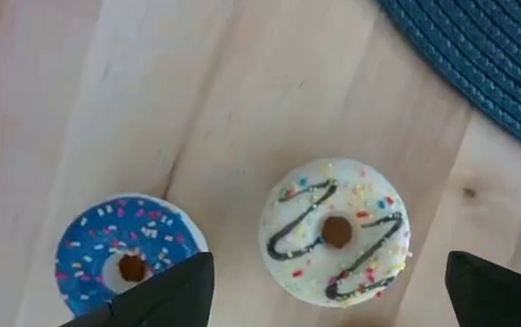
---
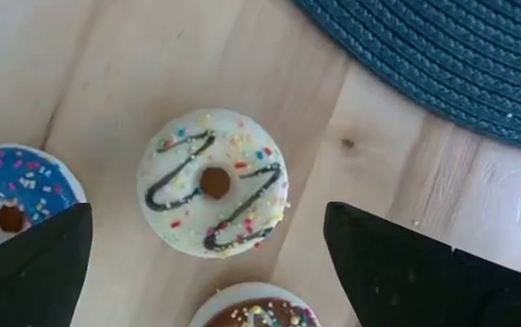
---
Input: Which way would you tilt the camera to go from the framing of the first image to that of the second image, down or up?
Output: down
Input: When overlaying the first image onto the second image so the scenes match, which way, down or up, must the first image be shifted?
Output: up
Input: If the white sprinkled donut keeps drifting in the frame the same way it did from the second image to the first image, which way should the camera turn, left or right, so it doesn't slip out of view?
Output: right
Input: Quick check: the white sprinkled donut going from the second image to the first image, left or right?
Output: right
